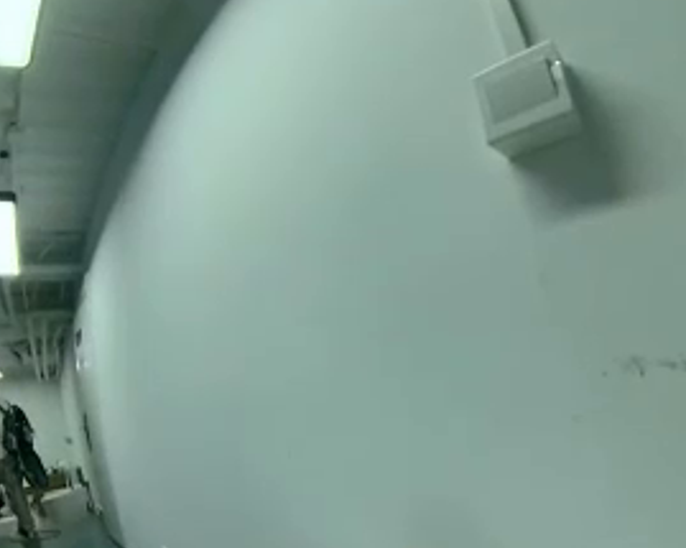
point (404, 217) distance from viewpoint: 50 centimeters
point (146, 378) or point (113, 220) in front: point (146, 378)
point (93, 261) range from camera: 248 centimeters
camera range to point (220, 442): 87 centimeters
